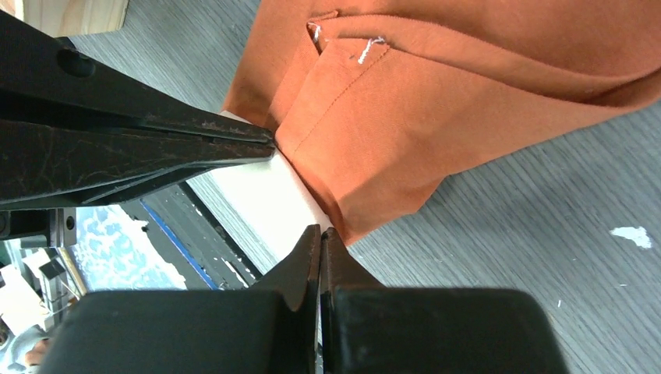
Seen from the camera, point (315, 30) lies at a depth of 5 inches.
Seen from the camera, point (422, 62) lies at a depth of 4 inches.
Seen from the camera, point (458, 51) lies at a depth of 4 inches.
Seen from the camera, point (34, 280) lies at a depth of 29 inches.
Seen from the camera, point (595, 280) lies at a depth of 5 inches.
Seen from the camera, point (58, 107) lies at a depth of 4 inches.
